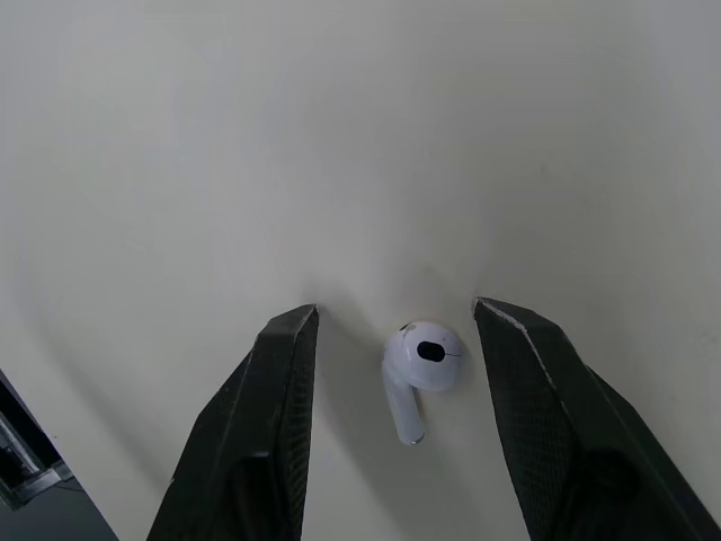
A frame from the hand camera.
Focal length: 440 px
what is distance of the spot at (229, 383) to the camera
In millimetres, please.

I'd say 71 millimetres.

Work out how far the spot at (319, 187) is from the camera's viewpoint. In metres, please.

Estimated at 0.101 metres.

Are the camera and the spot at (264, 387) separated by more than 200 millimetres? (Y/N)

N

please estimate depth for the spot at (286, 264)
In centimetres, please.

It's 10.6 centimetres away.

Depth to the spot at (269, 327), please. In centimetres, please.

It's about 8.4 centimetres away.

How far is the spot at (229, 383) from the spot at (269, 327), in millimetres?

It's about 16 millimetres.

